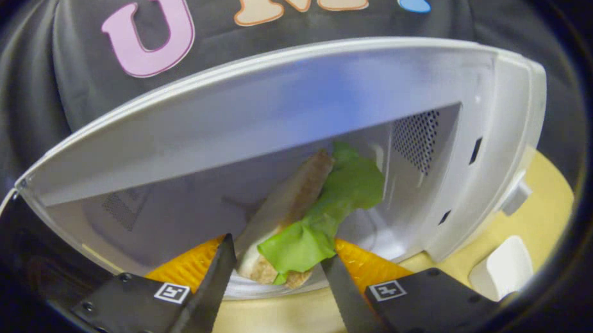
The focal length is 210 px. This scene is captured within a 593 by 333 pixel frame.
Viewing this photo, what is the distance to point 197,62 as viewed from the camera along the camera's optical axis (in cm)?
39.4

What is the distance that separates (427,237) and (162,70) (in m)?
0.64

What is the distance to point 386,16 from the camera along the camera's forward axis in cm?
38.1

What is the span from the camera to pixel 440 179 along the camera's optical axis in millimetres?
121

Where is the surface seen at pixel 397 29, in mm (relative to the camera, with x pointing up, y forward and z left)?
(438, 412, -314)

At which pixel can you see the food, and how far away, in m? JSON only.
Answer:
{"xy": [315, 214], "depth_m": 0.121}

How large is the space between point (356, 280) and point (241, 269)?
0.264 ft

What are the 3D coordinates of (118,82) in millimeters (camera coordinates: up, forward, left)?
(262, 365, 498)

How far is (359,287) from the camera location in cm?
7.6

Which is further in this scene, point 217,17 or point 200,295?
point 217,17

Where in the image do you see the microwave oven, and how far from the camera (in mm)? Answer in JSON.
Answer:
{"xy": [263, 108], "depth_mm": 58}

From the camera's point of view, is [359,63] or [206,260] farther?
[206,260]

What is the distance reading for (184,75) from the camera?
0.41m

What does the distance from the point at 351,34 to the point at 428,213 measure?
1.662ft

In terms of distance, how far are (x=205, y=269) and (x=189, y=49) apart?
517 millimetres

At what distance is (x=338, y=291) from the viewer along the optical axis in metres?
0.10

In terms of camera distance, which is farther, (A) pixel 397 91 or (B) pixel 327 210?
(B) pixel 327 210

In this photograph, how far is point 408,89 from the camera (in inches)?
2.53

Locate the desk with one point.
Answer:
[277,332]

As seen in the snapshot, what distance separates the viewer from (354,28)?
1.316ft
